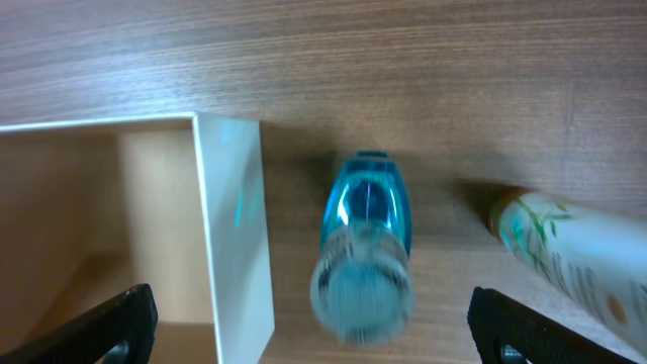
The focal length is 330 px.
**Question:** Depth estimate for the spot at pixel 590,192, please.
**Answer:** 0.241 m

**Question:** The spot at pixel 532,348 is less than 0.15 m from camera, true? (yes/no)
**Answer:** yes

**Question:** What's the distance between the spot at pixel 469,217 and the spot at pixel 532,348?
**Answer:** 0.200 m

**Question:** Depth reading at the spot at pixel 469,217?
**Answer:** 0.257 m

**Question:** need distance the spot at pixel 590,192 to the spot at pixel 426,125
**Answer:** 0.130 m

